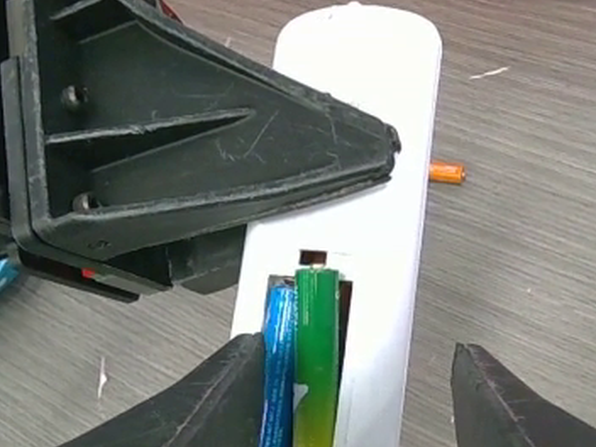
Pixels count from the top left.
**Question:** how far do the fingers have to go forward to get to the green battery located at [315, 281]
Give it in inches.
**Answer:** 0.5 in

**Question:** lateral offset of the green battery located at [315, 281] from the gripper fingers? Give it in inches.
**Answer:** Left: 0.4 in

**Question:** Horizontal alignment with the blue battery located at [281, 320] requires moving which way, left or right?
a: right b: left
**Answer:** b: left

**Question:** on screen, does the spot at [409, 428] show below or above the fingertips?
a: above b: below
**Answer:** b: below

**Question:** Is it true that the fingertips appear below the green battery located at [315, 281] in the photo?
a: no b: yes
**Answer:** b: yes

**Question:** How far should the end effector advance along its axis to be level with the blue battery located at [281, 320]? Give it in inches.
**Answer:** 0.3 in

